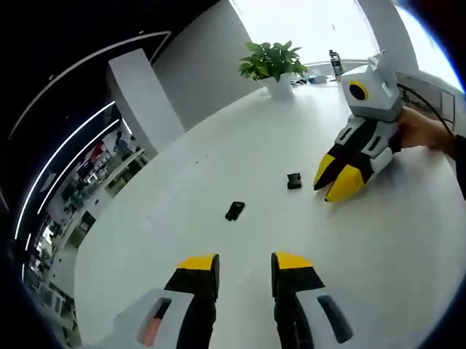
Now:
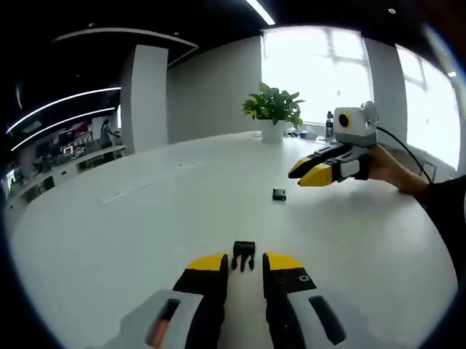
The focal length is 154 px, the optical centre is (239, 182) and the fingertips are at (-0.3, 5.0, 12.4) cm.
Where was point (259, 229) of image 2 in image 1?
[276, 229]
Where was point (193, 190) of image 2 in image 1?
[211, 193]
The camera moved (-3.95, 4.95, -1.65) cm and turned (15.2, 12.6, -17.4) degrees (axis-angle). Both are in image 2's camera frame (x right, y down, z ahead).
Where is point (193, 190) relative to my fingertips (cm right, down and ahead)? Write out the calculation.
In image 1: (211, 193)
Lens distortion: small
Corrected for the turn = (211, 193) rotated by (-15.2, -12.6, 17.4) degrees = (163, 222)
Parallax in y = 222 - 190 = 32 px
Pixels from centre = 222 - 182 = 40 px
Depth = (focal length * move down - pixels from centre * move ahead) / parallax = (154 * 4.95 - 40 * (-1.65)) / 32 = (762.3 - (-66)) / 32 = 828.3 / 32 = 25.9 cm
Right of the camera ~ -8.1 cm
Down from the camera ~ 1.4 cm
Offset = (right, down, depth) - fingertips = (-8.1, 1.4, 25.9) - (-0.3, 5.0, 12.4) = (-7.8, -3.6, 13.5) cm
Is that point where the fingertips would close? no
